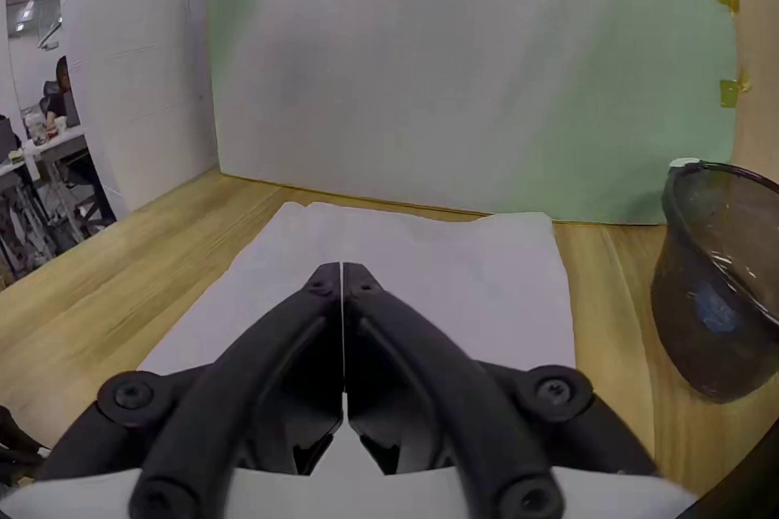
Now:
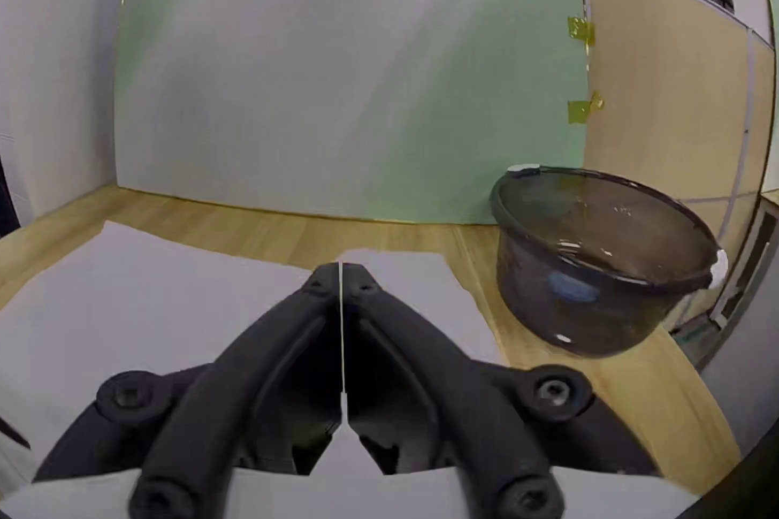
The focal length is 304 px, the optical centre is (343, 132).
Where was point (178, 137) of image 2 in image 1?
[285, 121]
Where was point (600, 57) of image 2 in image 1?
[740, 28]
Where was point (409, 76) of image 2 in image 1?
[557, 44]
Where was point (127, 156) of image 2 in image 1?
[229, 143]
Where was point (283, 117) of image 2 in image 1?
[410, 95]
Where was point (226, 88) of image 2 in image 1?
[339, 64]
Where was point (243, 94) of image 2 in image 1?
[360, 70]
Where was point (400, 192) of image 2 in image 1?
[545, 185]
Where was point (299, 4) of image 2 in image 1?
out of view
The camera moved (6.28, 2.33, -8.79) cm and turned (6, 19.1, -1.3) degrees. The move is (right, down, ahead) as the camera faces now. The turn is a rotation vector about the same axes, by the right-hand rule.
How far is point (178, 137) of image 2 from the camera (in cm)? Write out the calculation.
Match in image 1: (285, 121)
Lens distortion: too large to triangulate
Estimated depth ≈ 63.8 cm
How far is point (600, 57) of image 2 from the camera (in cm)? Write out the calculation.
Match in image 1: (740, 28)
Lens distortion: too large to triangulate
Estimated depth ≈ 52.5 cm
